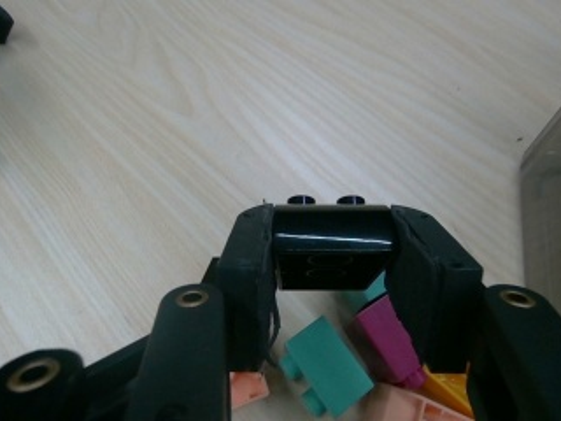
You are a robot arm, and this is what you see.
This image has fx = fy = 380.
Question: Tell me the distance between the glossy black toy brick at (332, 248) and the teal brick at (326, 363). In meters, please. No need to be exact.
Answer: Straight line: 0.07 m.

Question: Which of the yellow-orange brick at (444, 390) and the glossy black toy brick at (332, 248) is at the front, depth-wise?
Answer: The glossy black toy brick is in front.

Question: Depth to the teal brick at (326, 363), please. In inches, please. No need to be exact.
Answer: Somewhere near 6 in.

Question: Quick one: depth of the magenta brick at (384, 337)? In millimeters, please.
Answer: 145 mm, roughly.

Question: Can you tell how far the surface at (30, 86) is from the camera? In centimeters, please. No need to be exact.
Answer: Looks like 24 cm.

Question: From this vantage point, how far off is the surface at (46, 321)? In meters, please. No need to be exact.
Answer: Close to 0.18 m.

